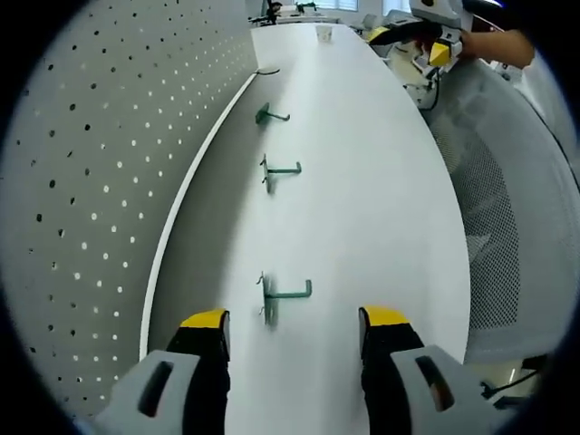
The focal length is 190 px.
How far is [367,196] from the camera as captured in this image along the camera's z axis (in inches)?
7.53

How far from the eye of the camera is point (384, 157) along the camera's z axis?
0.21m

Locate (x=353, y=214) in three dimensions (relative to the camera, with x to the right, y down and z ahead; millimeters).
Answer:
(60, -7, 184)

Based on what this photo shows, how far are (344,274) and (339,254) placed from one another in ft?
0.06

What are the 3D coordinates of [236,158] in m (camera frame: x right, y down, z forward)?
(-0.073, -0.082, 0.231)

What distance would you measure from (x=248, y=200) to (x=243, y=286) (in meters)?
0.09

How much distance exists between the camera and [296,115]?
261mm

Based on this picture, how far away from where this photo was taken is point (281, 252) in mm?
174

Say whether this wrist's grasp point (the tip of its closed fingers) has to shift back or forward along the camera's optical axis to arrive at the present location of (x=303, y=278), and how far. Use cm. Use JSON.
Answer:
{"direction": "forward", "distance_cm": 3.8}

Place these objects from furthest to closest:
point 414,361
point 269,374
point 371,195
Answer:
1. point 371,195
2. point 269,374
3. point 414,361

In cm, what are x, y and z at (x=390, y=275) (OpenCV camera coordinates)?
(8.9, 5.0, 15.5)

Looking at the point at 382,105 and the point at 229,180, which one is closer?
the point at 229,180

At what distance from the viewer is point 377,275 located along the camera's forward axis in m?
0.16

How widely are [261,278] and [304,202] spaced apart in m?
0.09

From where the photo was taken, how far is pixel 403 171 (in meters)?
0.20

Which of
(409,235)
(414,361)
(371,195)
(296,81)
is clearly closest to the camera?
(414,361)

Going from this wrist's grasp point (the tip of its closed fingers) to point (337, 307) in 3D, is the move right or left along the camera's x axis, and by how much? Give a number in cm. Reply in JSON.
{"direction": "right", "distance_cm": 4.1}

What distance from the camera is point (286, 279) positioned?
0.16 metres

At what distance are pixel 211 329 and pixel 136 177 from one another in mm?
157

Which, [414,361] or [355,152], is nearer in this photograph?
[414,361]

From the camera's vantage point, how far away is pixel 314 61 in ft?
1.25

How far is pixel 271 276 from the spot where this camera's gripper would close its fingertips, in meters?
0.04

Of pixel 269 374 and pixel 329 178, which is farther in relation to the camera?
pixel 329 178

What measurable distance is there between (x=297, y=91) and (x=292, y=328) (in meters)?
0.36

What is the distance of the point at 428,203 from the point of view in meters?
0.18

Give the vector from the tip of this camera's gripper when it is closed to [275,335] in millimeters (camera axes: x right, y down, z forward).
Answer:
(-13, 47, 18)

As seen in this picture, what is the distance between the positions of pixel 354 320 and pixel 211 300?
131mm
